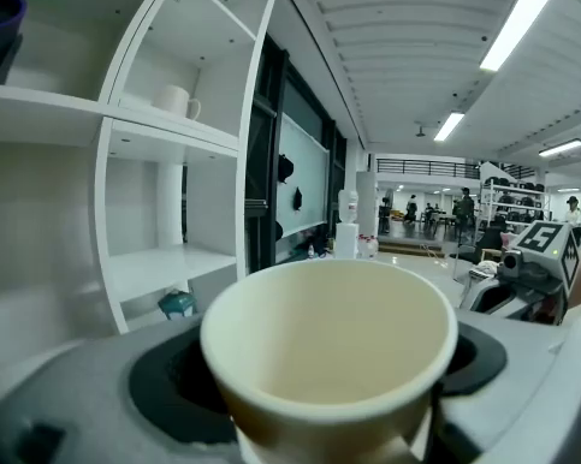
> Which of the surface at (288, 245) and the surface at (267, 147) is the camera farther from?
surface at (288, 245)
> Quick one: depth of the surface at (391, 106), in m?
2.39
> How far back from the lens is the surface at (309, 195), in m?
2.46
